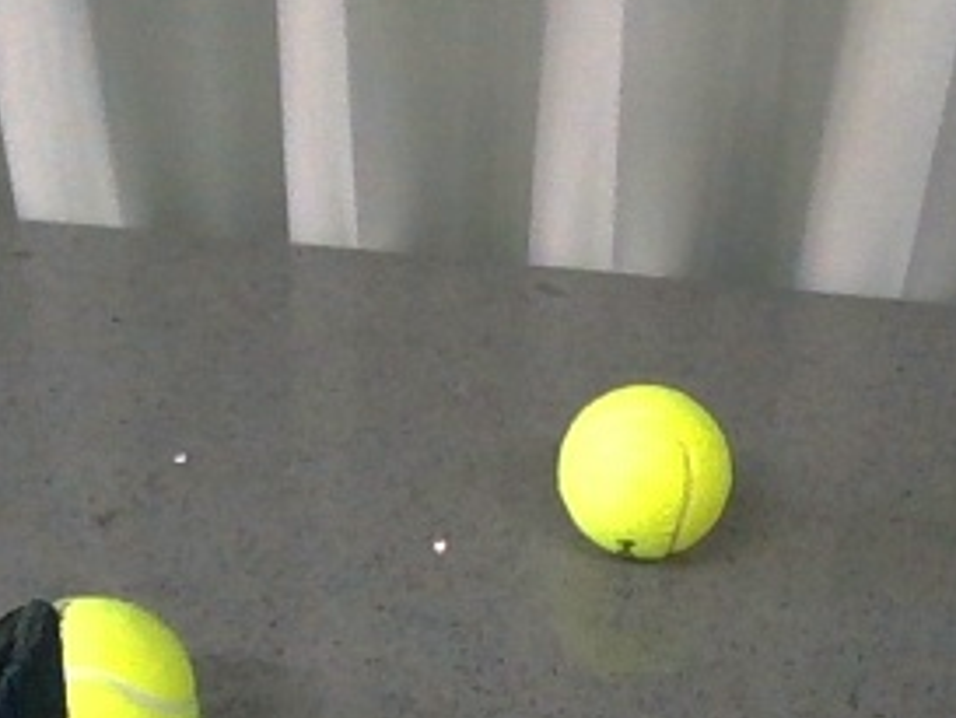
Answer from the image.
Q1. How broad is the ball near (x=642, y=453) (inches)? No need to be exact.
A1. 3in

